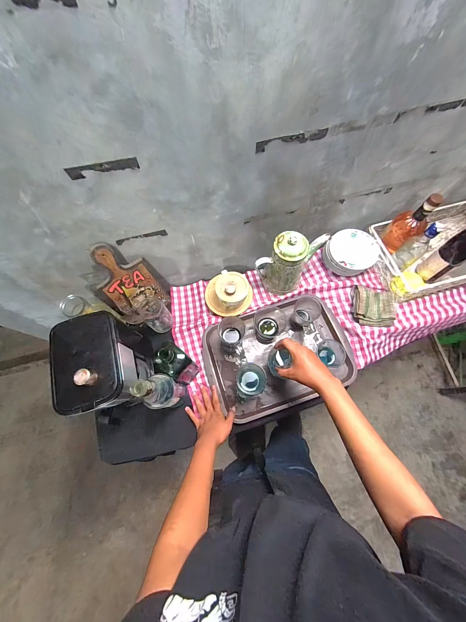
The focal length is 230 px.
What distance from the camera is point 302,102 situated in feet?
1.298

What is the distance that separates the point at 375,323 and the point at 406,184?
1.351 ft

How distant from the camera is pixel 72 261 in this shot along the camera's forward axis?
23.56 inches

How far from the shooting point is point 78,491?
1.198 m

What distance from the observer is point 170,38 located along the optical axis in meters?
0.291

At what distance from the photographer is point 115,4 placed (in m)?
0.257

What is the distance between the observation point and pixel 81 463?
125.1cm

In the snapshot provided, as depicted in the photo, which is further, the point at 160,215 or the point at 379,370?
the point at 379,370

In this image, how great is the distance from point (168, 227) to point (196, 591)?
24.55 inches

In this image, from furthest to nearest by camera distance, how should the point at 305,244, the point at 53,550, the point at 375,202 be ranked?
the point at 53,550
the point at 375,202
the point at 305,244

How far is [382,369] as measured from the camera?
141.4 centimetres

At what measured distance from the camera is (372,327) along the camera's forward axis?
0.700 meters

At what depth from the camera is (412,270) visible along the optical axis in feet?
2.560

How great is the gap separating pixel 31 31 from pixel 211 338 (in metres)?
0.647

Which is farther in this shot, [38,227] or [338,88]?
[38,227]

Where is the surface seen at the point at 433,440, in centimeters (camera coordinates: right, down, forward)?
(112.4, 72.8, 129.0)

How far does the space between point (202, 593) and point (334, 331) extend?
0.642 m

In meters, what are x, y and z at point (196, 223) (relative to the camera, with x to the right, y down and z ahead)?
(-0.092, -0.222, 0.587)

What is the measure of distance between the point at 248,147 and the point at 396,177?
17.98 inches

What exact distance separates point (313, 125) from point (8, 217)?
612 millimetres

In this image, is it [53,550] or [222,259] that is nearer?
[222,259]

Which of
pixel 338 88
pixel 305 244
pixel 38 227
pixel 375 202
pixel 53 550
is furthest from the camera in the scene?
pixel 53 550

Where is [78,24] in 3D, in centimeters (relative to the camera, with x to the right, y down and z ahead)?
(-17.6, -32.7, 26.3)
